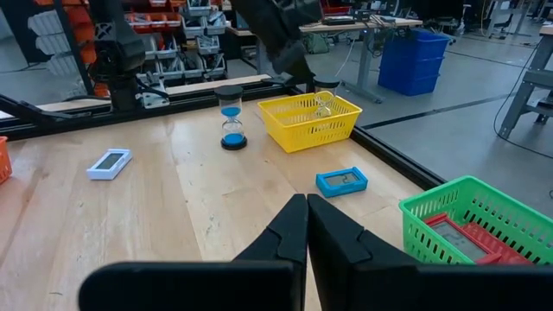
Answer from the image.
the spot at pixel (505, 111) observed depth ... 2.48 m
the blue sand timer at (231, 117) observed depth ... 0.45 m
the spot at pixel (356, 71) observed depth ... 3.30 m
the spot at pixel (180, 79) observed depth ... 1.98 m
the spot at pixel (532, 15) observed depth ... 5.16 m
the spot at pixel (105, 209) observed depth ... 0.35 m
